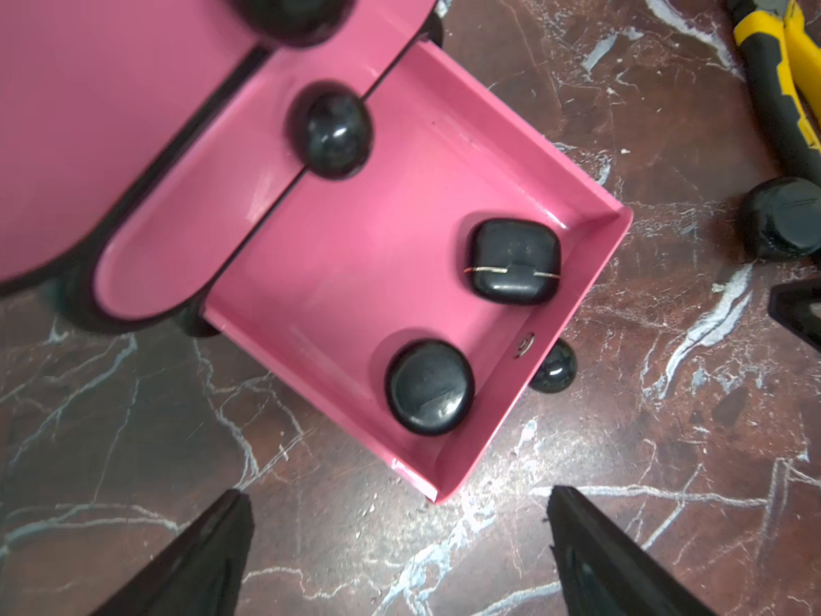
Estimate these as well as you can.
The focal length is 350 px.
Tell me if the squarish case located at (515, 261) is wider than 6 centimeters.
Nope
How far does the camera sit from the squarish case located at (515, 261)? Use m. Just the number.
0.183
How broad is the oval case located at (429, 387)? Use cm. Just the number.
4.6
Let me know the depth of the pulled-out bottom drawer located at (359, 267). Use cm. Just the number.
20.1
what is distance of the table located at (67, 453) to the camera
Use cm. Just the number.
19.7
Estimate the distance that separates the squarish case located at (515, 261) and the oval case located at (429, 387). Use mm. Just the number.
77
